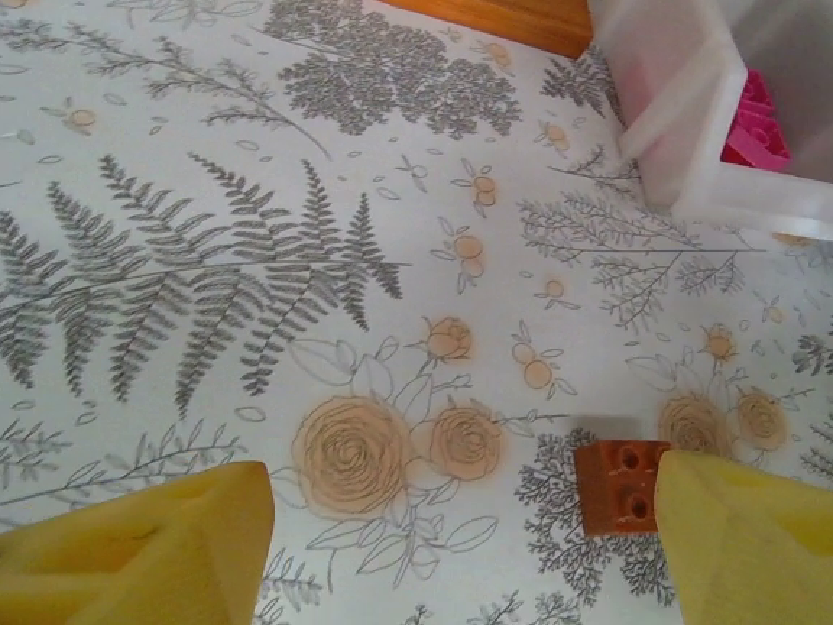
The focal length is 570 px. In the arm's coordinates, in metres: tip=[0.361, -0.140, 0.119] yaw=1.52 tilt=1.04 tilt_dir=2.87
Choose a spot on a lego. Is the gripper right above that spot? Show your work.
Lego: pixel (619, 483)
Where the gripper would land: (347, 547)
Error right in the image ≈ 0.090 m
Error up in the image ≈ 0.021 m
Image right, in the arm's axes = (cos(yaw), sin(yaw)) = (cos(1.52), sin(1.52)) = (0.051, 0.999)
Image up, in the arm's axes = (-sin(yaw), cos(yaw)) = (-0.999, 0.051)
Move = error right × image right + error up × image up = 0.090 × (0.051, 0.999) + 0.021 × (-0.999, 0.051) = (-0.016, 0.091) m
Target = tip + move = (0.361, -0.140) + (-0.016, 0.091) = (0.345, -0.049) m
Distance to move = √((-0.016)² + 0.091²) = 0.092 m
Lined up (within 0.02 m)? 0.092 ≥ 0.02, so no
